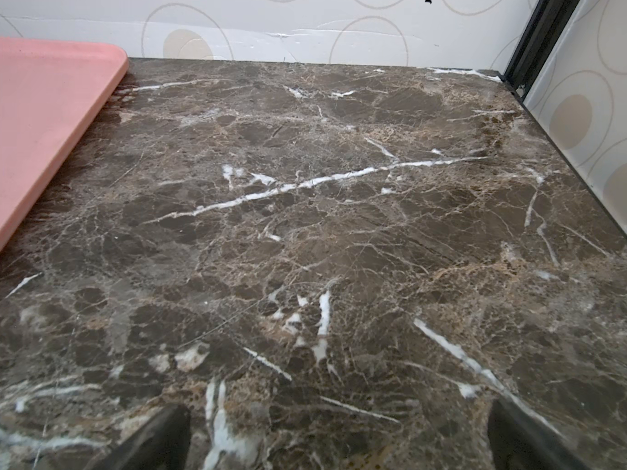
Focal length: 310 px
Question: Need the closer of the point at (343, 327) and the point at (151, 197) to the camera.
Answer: The point at (343, 327)

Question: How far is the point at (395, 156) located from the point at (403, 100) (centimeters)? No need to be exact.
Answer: Approx. 9 centimeters

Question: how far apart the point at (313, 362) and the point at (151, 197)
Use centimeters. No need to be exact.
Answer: Approx. 16 centimeters

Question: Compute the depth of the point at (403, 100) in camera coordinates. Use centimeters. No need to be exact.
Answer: Approx. 32 centimeters

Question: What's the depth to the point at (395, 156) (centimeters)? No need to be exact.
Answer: Approx. 26 centimeters

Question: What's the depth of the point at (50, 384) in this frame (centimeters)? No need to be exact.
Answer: Approx. 16 centimeters

